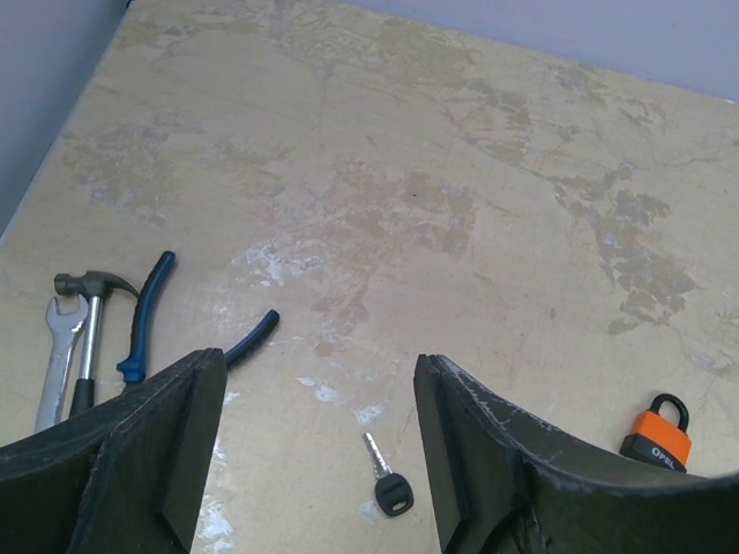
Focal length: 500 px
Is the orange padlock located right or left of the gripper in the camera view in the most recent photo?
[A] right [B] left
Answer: A
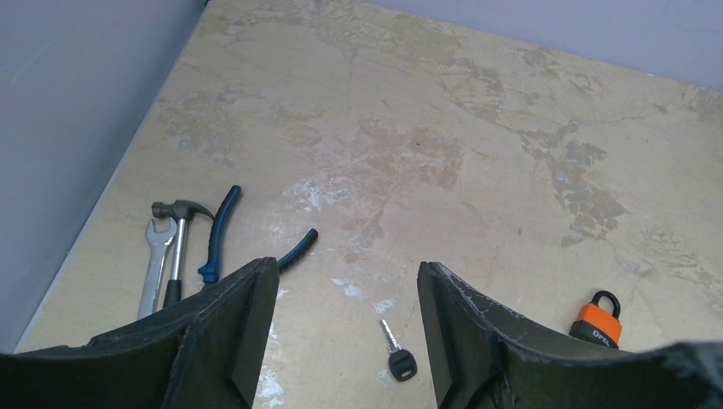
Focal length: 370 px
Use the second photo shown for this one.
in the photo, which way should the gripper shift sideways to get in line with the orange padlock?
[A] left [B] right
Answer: B
